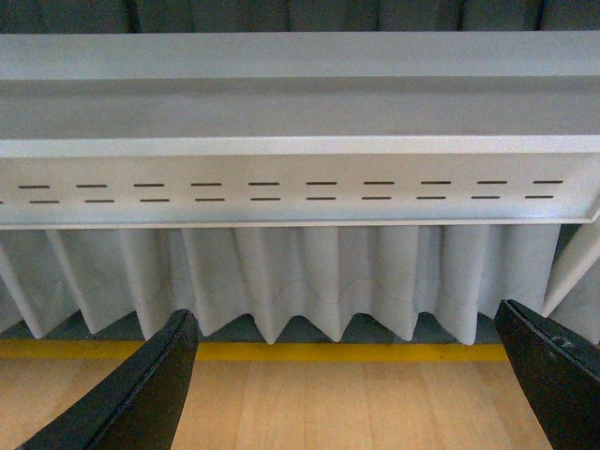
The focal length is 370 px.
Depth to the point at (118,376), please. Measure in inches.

approximately 2.9 inches

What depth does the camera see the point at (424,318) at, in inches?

approximately 31.5 inches

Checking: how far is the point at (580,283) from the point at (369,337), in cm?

approximately 44.2 centimetres

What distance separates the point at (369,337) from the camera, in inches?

approximately 31.3 inches

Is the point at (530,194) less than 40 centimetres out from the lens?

nope

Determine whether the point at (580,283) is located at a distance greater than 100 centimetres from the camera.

nope

